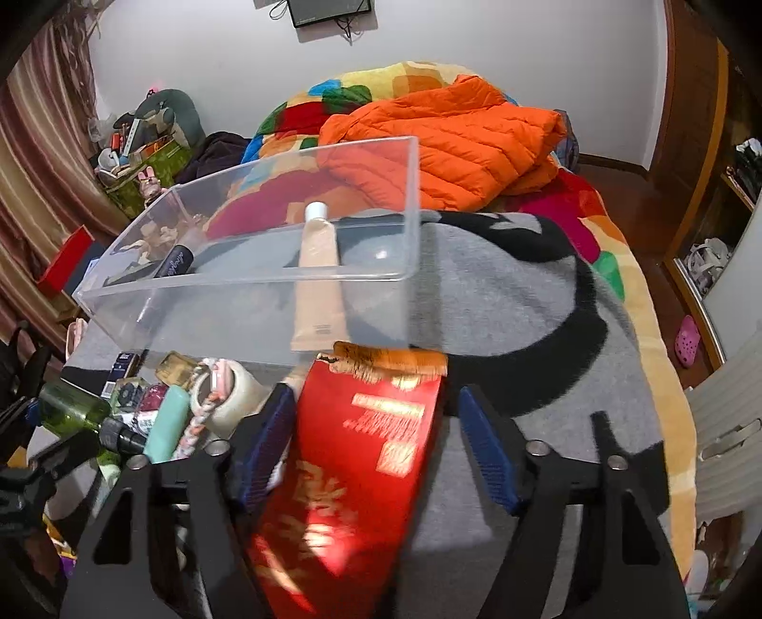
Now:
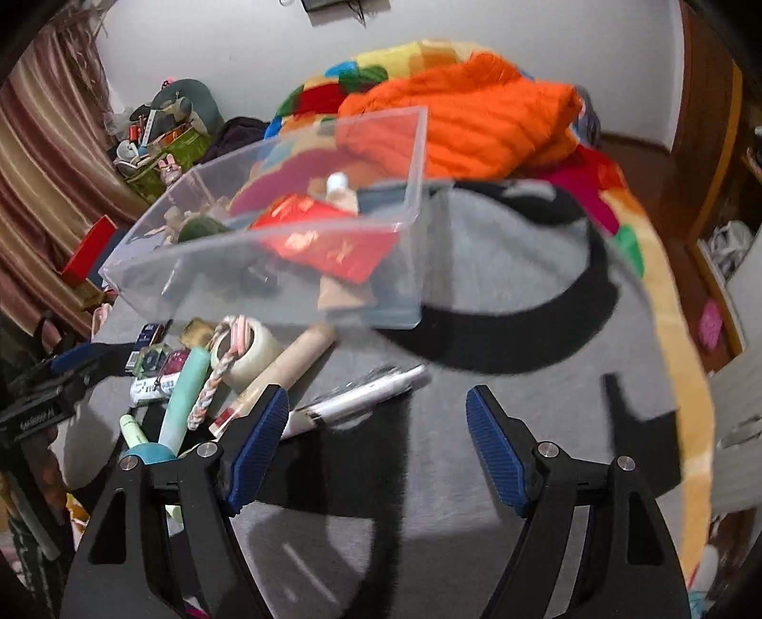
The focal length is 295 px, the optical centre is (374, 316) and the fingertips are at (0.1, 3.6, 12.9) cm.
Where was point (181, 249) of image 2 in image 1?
[156, 284]
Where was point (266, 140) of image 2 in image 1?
[246, 161]
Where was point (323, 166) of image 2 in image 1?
[303, 190]
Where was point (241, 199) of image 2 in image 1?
[219, 219]
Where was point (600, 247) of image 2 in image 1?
[589, 285]
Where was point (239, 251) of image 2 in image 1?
[217, 289]
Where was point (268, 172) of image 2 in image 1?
[247, 192]
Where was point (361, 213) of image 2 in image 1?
[341, 246]
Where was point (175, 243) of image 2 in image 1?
[150, 265]
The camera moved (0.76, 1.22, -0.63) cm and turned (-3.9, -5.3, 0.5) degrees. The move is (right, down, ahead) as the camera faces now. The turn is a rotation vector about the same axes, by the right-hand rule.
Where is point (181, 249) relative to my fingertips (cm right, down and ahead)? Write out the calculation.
Same point in image 1: (156, 284)
Lens distortion: too large to triangulate
Depth by eye ≈ 13.0 cm
Right of the camera ≈ -10.3 cm
Down from the camera ≈ -3.6 cm
Offset = (right, down, depth) − fingertips = (-10.3, -3.6, 13.0) − (0.1, 3.6, 12.9) = (-10.4, -7.2, 0.1) cm
Would the fingertips close on that exact spot? no
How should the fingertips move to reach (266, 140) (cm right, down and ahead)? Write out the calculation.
Same point in image 1: (246, 161)
Lens distortion: too large to triangulate
Depth by eye ≈ 22.4 cm
Right of the camera ≈ -10.0 cm
Down from the camera ≈ -16.3 cm
Offset = (right, down, depth) − fingertips = (-10.0, -16.3, 22.4) − (0.1, 3.6, 12.9) = (-10.1, -19.9, 9.5) cm
Would the fingertips close on that exact spot? no
